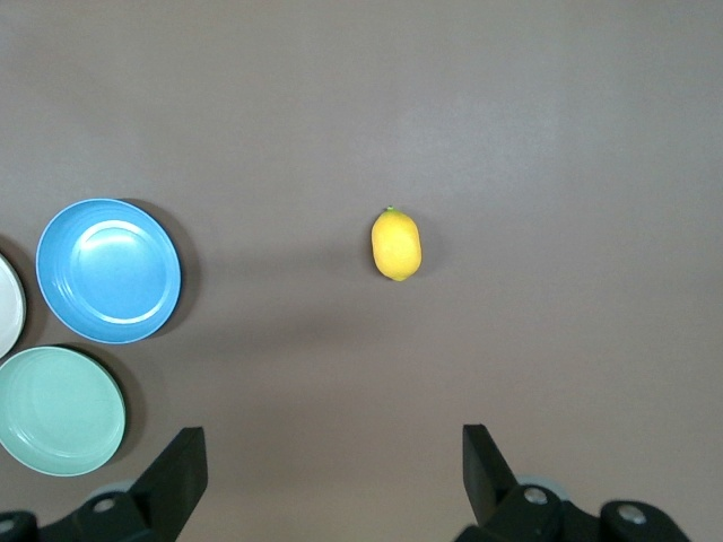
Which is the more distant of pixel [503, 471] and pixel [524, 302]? Pixel [524, 302].
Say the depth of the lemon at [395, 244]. 52.6 centimetres.
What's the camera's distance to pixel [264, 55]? 54.9 centimetres.
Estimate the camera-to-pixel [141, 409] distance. 63.9 centimetres.
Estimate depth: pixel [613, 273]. 56.9 centimetres.
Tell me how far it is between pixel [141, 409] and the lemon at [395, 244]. 44.9 centimetres.
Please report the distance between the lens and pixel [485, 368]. 60.0 centimetres.
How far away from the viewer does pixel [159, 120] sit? 57.0 centimetres.
